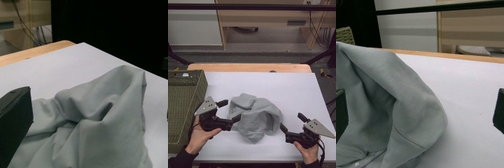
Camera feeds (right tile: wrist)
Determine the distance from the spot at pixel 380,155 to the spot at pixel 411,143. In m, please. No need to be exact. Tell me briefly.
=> Between the spot at pixel 380,155 and the spot at pixel 411,143, the distance is 0.07 m.
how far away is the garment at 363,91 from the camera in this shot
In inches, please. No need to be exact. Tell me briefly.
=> In camera coordinates, the garment at 363,91 has a depth of 7 in.
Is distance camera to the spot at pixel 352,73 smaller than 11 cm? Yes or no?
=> no
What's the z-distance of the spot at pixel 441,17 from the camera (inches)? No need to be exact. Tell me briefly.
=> The depth of the spot at pixel 441,17 is 57 in.
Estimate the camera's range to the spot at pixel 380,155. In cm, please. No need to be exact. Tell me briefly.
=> Relative to the camera, the spot at pixel 380,155 sits at a depth of 20 cm.
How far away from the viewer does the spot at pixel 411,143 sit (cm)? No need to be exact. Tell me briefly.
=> The spot at pixel 411,143 has a depth from the camera of 17 cm.
